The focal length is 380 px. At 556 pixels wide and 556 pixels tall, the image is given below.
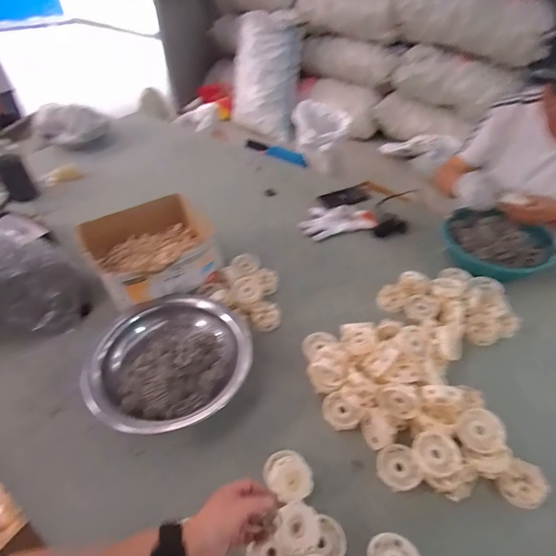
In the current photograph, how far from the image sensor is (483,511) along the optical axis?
70.0 centimetres

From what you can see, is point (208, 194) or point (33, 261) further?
point (208, 194)

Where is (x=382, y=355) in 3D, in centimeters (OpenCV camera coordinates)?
(18.5, 13.8, 67.3)

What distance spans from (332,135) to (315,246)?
33.99 inches

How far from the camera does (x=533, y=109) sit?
3.392 feet

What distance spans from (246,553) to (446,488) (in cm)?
32.1

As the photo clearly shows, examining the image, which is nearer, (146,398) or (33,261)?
(146,398)

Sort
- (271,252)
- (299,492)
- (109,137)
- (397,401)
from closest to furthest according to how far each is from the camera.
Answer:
(299,492), (397,401), (271,252), (109,137)

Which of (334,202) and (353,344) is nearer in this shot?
(353,344)

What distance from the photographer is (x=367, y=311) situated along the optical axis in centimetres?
90.9

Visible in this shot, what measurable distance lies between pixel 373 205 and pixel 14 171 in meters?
1.240

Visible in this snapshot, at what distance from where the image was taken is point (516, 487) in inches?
23.47

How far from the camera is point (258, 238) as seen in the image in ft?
3.731

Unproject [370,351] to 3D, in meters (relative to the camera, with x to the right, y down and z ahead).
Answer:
(0.173, 0.138, 0.708)

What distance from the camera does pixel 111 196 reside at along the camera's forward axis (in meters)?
1.337

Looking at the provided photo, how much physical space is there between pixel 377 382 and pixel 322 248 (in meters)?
0.500

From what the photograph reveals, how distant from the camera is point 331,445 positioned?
0.674 m

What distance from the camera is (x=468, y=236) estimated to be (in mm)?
977

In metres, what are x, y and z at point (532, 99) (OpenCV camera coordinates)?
(0.702, -0.491, 1.043)

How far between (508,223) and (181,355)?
832 mm

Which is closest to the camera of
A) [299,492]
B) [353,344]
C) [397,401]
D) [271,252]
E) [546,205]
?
[299,492]

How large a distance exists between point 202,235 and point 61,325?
0.399 m

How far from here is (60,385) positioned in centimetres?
78.9
